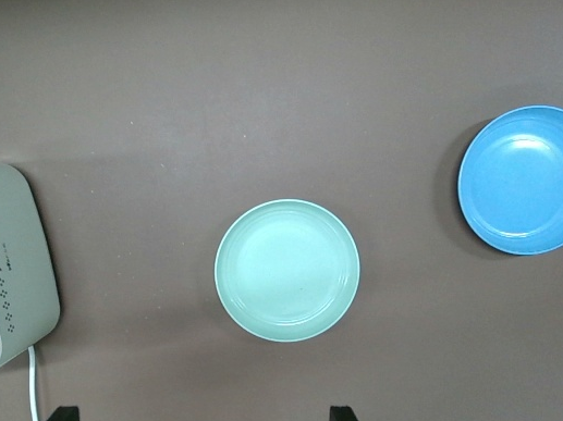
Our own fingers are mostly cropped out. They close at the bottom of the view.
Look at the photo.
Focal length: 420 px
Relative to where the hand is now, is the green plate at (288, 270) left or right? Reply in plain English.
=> With the gripper as reference, the green plate at (288, 270) sits to the right.
